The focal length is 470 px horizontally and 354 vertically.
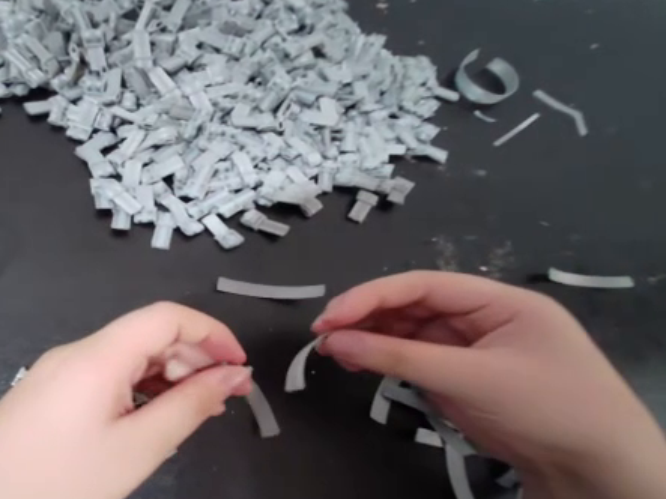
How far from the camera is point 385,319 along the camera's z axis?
22.4 centimetres

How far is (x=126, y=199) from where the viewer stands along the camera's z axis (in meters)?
0.24

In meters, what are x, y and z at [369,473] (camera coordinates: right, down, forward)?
(0.027, 0.192, 0.304)

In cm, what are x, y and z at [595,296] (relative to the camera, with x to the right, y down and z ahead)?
(15.2, 4.3, 35.7)

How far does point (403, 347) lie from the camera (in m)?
0.19

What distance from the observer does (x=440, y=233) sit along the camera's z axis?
1.095 ft

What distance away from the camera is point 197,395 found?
0.480ft

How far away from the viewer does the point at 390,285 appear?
0.19 meters

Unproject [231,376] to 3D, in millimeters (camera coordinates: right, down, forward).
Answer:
(-34, 61, 164)

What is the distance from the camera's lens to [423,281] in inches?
7.73

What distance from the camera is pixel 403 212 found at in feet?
1.09

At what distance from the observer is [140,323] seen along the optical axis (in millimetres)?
145
